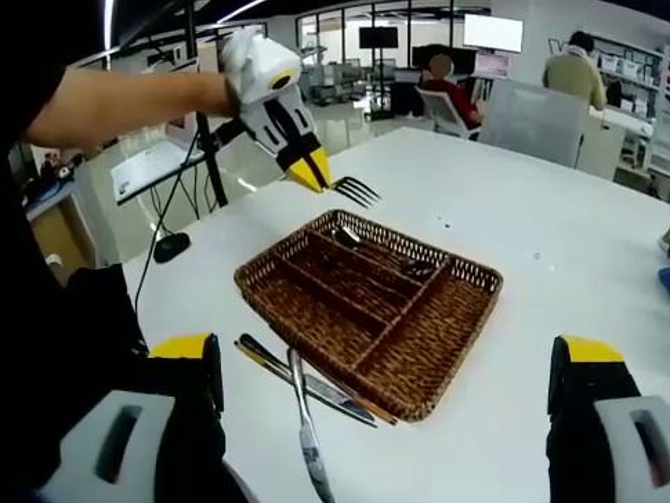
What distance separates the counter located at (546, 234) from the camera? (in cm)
51.9 cm
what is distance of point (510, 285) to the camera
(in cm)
43.6 cm
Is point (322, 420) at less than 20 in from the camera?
yes
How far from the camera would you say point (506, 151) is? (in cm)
90.6 cm
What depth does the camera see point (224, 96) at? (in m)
0.290 m
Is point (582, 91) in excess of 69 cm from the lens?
yes
